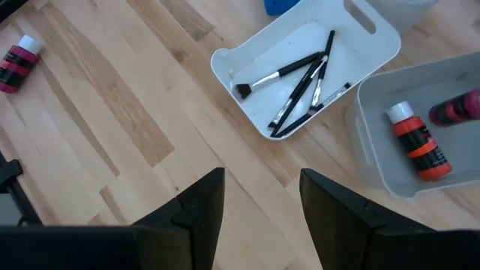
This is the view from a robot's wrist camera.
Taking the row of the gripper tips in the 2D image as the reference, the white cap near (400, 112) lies above it.
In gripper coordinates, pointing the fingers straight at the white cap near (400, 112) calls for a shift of 19.6 cm right and 2.4 cm down.
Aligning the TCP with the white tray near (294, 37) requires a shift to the right.
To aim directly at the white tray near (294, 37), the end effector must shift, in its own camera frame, up.
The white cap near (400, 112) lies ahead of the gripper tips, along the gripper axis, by 20.7 cm.
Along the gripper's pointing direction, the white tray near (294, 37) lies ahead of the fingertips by 30.6 cm.
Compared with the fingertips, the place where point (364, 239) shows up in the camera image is lower.
